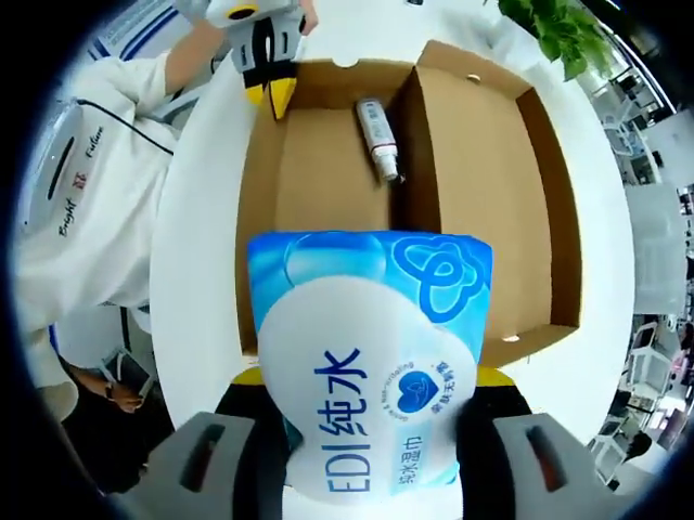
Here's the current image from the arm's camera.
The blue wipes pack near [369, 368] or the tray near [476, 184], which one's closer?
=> blue wipes pack
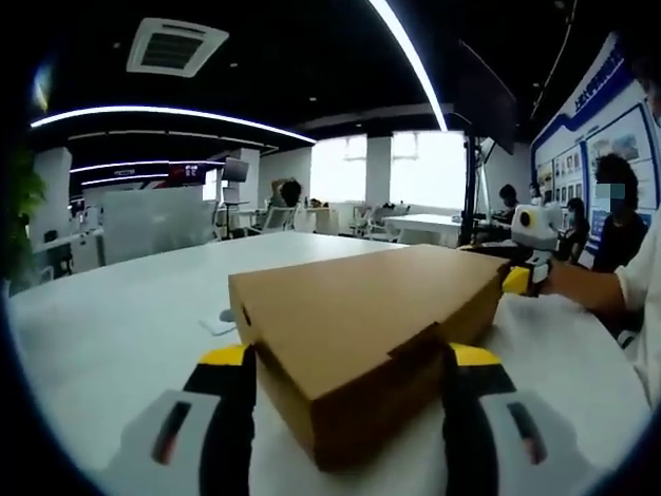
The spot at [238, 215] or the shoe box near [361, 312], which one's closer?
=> shoe box near [361, 312]
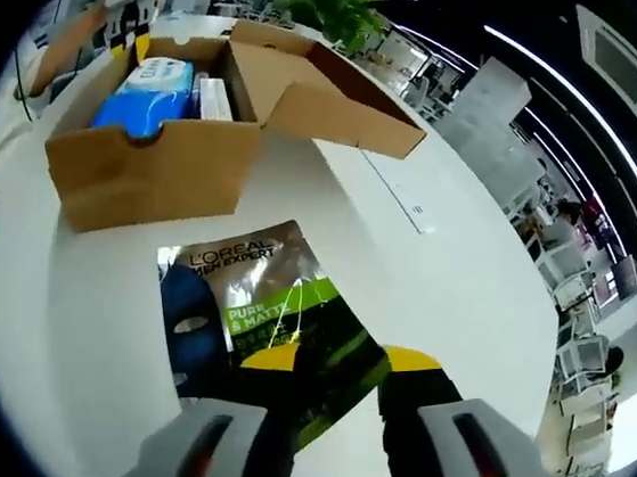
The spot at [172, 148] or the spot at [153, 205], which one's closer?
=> spot at [172, 148]
